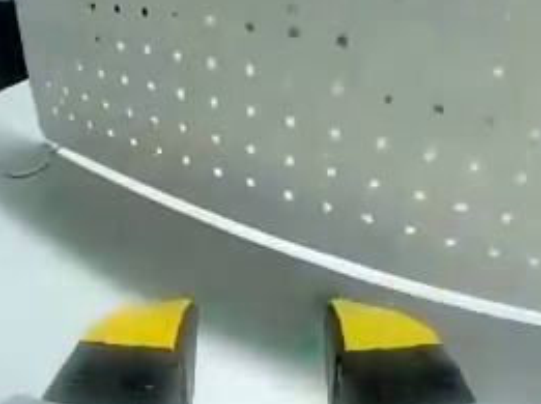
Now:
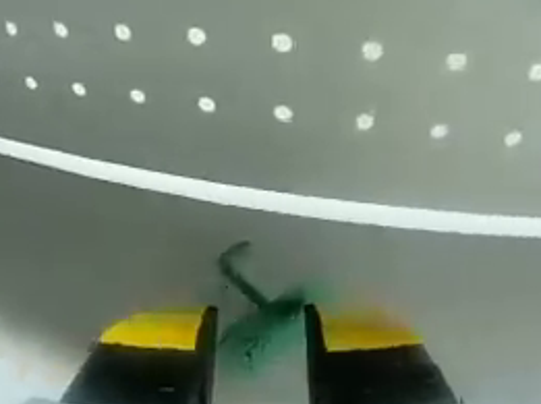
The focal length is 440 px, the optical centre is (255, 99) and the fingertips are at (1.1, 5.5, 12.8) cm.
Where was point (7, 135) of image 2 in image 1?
[160, 187]
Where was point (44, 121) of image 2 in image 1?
[188, 179]
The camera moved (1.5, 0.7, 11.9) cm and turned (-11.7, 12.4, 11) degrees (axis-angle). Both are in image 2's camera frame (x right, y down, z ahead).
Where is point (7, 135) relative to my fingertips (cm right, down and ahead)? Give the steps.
In image 1: (160, 187)
Lens distortion: too large to triangulate
Depth: about 19.2 cm
Right of the camera: about -12.2 cm
Down from the camera: about 1.8 cm
Offset = (right, down, depth) - fingertips = (-12.2, 1.8, 19.2) - (1.1, 5.5, 12.8) = (-13.3, -3.7, 6.4) cm
Between the fingers? no
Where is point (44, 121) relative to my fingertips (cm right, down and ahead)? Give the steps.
In image 1: (188, 179)
Lens distortion: too large to triangulate
Depth: about 17.5 cm
Right of the camera: about -9.1 cm
Down from the camera: about 0.9 cm
Offset = (right, down, depth) - fingertips = (-9.1, 0.9, 17.5) - (1.1, 5.5, 12.8) = (-10.2, -4.6, 4.7) cm
Between the fingers? no
